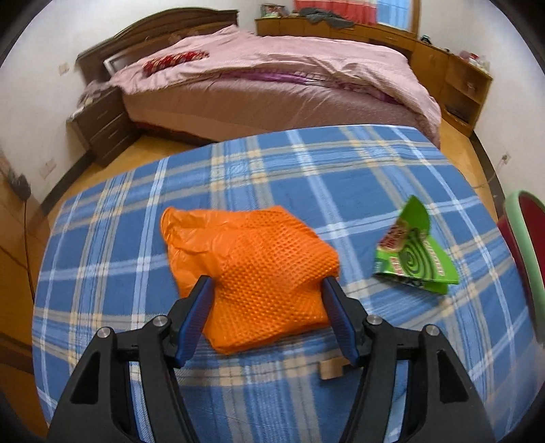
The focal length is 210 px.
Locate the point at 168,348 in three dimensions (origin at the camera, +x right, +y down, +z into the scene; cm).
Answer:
(-3.9, 4.7, 6.3)

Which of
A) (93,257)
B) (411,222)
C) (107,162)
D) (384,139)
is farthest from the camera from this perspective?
(107,162)

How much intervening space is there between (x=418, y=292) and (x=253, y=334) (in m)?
0.113

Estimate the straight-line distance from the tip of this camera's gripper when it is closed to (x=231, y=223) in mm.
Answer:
45

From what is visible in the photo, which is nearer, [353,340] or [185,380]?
[353,340]

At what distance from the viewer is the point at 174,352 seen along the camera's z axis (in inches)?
2.43

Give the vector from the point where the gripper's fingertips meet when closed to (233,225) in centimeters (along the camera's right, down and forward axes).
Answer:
(-2.4, -3.5, 0.8)

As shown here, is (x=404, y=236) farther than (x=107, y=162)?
No

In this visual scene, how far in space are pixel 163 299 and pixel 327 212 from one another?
0.446 ft

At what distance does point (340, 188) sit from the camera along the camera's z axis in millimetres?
171

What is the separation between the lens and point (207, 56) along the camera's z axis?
3.238 feet

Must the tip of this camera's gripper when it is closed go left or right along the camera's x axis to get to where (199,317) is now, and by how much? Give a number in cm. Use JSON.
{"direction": "left", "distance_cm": 3.3}

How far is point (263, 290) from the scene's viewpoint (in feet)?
0.356

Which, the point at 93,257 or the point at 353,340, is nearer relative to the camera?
the point at 353,340

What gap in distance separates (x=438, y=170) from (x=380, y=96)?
49.8cm

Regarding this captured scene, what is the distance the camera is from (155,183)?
0.193 m

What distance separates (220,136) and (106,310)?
979 mm

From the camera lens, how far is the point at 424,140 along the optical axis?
8.71 inches

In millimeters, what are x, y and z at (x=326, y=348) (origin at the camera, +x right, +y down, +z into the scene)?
(32, 71, 103)

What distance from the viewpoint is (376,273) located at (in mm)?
125

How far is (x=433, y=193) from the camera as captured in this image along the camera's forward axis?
0.534 feet

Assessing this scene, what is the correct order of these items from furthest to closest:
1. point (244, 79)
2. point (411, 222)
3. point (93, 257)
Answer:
point (244, 79) → point (93, 257) → point (411, 222)

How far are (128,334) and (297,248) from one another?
0.327 feet

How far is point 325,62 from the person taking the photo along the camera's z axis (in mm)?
548

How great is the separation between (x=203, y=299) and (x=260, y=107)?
0.798m

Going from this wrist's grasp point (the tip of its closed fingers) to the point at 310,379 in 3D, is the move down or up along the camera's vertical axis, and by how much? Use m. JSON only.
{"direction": "down", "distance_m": 0.052}

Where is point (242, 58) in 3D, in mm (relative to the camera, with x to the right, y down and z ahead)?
(-125, -756, 724)
